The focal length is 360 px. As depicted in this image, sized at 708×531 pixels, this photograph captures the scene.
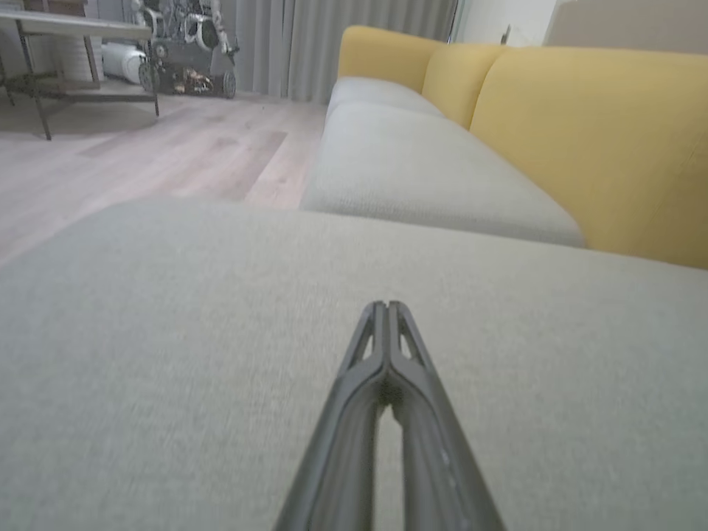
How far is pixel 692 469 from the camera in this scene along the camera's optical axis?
199mm

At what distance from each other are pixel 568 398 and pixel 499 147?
115.3 centimetres

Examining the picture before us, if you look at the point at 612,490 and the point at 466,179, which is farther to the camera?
the point at 466,179

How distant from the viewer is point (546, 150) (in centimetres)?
92.4

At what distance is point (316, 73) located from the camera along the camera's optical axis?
3440 millimetres

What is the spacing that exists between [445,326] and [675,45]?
122.2 cm

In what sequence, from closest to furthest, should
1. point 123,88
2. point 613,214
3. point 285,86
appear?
point 613,214, point 123,88, point 285,86

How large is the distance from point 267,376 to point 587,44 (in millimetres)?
1711

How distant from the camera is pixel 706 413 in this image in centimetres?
23.4

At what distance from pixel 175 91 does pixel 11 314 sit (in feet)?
10.203

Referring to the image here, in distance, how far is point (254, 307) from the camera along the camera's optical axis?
0.282 metres

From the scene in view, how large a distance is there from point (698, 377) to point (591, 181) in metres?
0.588

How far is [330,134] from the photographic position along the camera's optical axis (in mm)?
1025

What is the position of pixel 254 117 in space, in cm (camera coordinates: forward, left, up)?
(258.9, 68.4, 102.1)

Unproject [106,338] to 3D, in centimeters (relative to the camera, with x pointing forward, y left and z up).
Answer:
(24.5, 16.2, -4.8)

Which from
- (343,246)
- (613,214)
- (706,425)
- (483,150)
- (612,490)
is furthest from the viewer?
(483,150)

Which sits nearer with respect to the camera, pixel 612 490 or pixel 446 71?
pixel 612 490

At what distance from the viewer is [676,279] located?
433mm

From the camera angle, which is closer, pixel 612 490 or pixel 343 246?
pixel 612 490

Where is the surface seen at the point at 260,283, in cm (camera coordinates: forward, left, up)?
(30.9, 7.7, -1.5)

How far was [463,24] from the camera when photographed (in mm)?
2845

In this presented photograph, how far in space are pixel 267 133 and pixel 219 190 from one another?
1.000m

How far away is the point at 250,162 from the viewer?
1.749 meters
